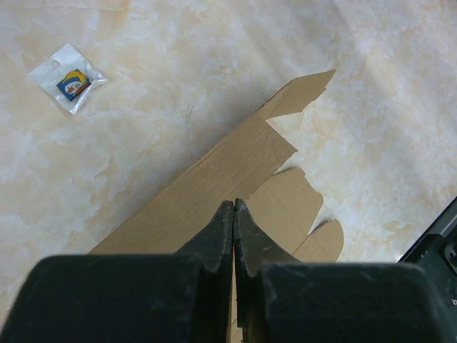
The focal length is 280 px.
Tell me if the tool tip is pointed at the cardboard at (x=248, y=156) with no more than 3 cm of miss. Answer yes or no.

no

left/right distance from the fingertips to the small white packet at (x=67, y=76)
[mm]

165 mm to the left

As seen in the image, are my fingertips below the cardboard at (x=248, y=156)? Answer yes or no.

yes

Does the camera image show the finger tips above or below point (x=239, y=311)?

above

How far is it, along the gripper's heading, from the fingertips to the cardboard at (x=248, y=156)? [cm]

7.4 cm

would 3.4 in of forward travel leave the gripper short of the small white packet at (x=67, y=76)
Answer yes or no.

yes

